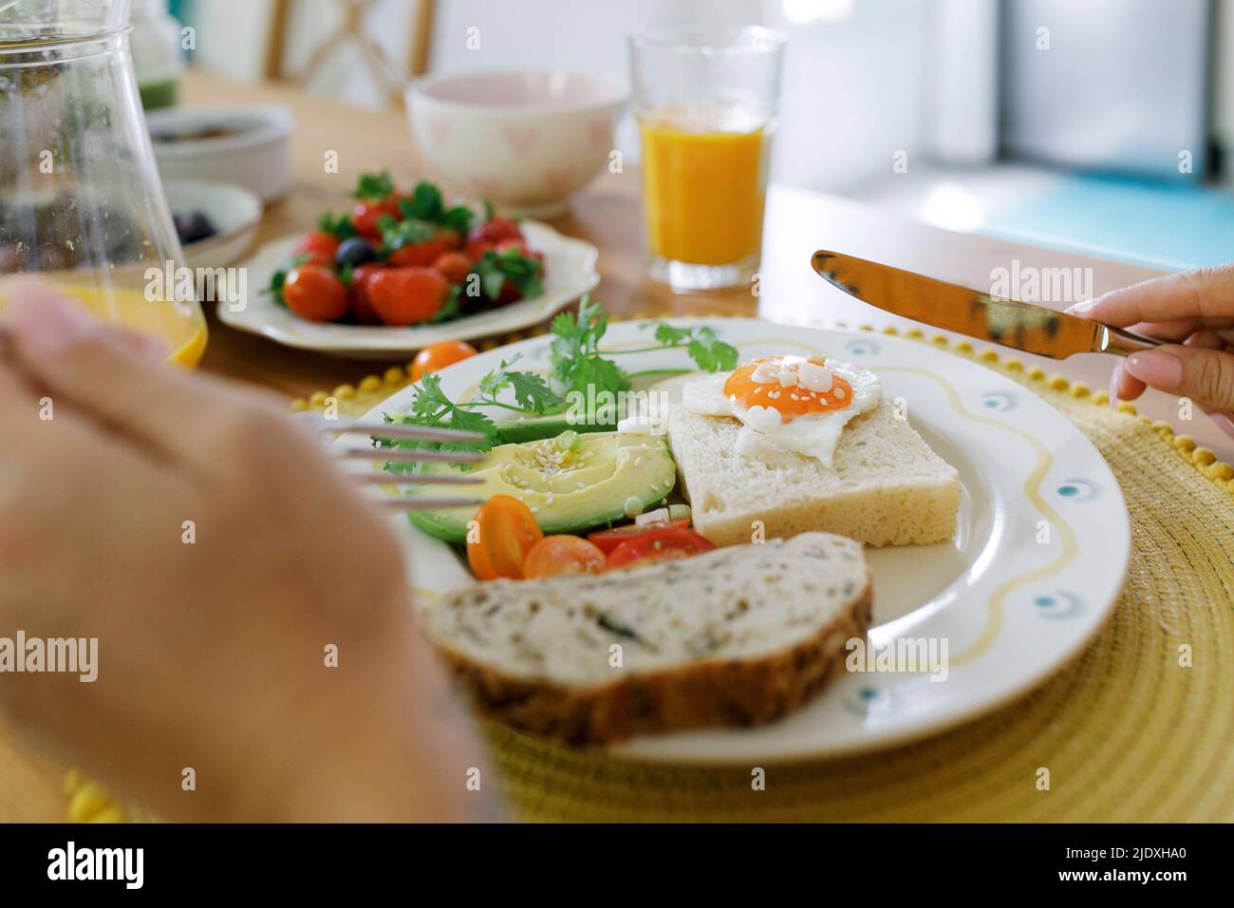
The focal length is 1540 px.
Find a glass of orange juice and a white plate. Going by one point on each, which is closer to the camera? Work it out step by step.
Glass of orange juice: pixel (703, 147), depth ~ 73.5 cm
White plate: pixel (925, 591), depth ~ 48.6 cm
Compare the depths: 48.6 < 73.5
Closer to the camera: white plate
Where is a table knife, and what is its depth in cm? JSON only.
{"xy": [973, 312], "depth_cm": 56.7}
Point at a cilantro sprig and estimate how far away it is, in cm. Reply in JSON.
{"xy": [551, 386], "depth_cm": 60.2}
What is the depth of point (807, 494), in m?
0.512
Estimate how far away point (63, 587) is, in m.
0.339
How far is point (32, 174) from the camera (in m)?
0.518
